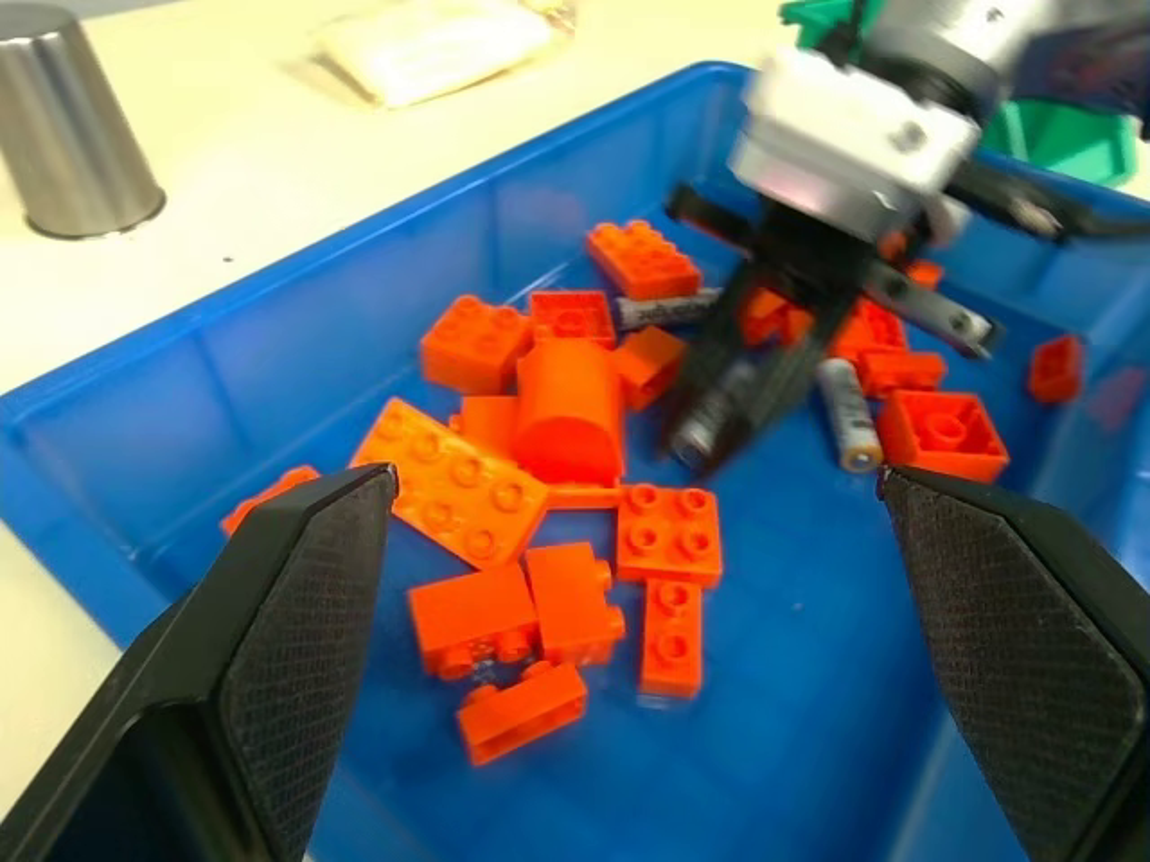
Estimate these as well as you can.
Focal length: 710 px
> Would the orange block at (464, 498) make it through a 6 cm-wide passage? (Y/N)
Y.
